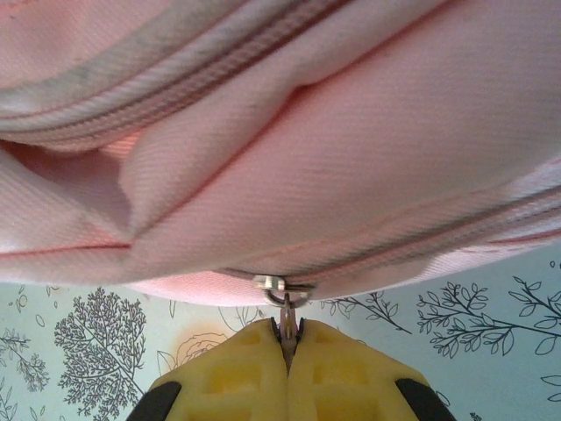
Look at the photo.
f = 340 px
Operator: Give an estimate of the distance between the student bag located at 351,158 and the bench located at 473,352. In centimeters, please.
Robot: 8.3 cm.
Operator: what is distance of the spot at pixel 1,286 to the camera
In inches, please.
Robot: 7.4 in.
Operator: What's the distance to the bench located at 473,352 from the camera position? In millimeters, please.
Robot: 108 mm.
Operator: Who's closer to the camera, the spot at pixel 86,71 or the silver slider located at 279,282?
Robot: The spot at pixel 86,71.
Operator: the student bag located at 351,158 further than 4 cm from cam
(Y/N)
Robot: Y.
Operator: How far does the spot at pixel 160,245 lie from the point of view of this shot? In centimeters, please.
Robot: 7.3 cm.
